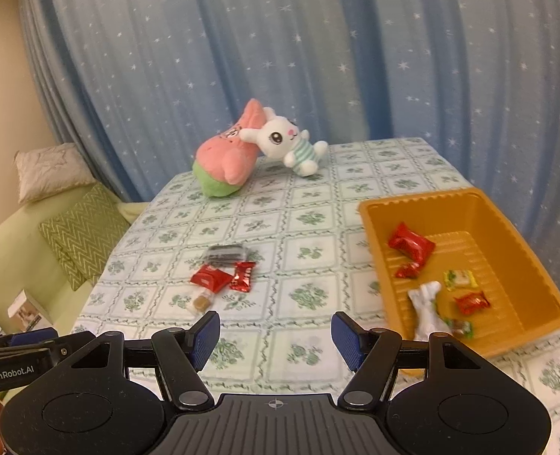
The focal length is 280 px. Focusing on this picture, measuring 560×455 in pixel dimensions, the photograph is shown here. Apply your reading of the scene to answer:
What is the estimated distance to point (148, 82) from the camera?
93.7 centimetres

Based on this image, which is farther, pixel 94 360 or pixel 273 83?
pixel 273 83

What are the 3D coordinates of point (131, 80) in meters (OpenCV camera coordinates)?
(-0.616, -0.636, 0.960)

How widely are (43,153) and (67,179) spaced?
0.268m

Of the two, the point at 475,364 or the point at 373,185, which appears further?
the point at 373,185

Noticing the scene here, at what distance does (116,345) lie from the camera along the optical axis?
0.236 feet

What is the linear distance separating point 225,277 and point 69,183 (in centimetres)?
122.4

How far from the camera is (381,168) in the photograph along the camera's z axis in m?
0.611

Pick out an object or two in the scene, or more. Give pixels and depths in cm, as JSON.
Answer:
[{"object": "orange tray", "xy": [499, 256], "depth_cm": 30.2}]

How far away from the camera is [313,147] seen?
65.4cm

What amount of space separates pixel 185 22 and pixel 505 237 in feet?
3.518

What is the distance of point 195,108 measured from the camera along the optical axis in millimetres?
955

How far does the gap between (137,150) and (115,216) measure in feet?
1.101

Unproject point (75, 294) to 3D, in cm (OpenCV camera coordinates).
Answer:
(-95.4, 29.3, 103.7)

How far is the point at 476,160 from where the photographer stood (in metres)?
0.735

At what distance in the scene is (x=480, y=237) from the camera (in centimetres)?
35.3

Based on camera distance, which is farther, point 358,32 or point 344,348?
point 358,32

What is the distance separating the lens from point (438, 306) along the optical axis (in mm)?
300
